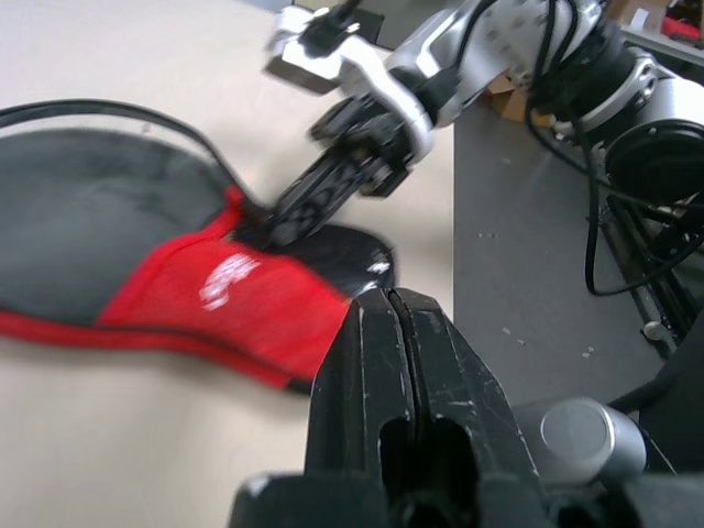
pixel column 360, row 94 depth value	26.0 centimetres
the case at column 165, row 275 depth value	22.6 centimetres
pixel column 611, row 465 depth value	35.4 centimetres
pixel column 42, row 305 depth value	20.4 centimetres
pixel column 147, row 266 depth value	22.7 centimetres
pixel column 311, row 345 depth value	22.1 centimetres
